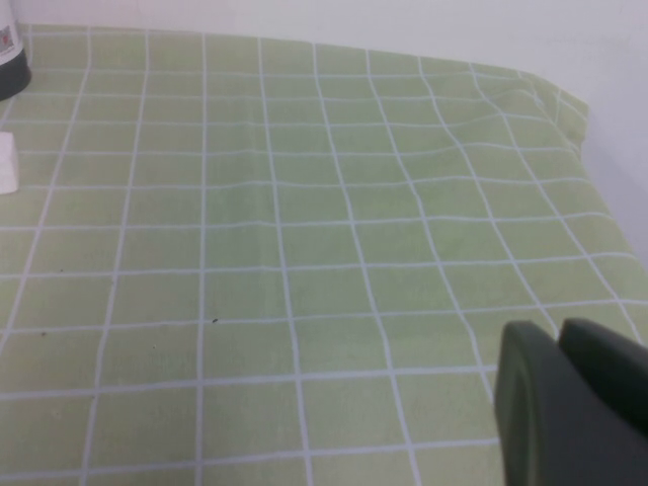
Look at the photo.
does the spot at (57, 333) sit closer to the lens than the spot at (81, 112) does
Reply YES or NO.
YES
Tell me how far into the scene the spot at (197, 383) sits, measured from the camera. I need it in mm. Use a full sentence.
The spot at (197, 383) has a depth from the camera of 305 mm.
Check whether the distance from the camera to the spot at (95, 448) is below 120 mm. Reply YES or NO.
NO
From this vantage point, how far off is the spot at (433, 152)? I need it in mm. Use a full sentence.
In camera coordinates, the spot at (433, 152) has a depth of 478 mm.
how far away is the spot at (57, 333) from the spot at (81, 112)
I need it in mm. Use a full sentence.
The actual distance between the spot at (81, 112) and the spot at (57, 333) is close to 213 mm.
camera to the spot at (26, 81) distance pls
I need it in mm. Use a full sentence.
The distance between the lens and the spot at (26, 81) is 485 mm.
